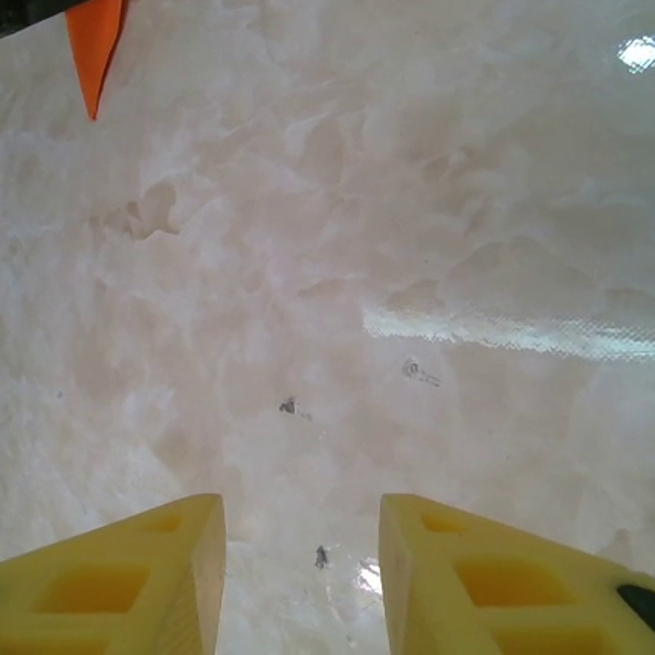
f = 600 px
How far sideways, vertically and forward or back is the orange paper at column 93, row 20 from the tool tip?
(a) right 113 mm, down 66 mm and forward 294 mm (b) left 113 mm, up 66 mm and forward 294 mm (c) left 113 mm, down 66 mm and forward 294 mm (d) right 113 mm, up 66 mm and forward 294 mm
b
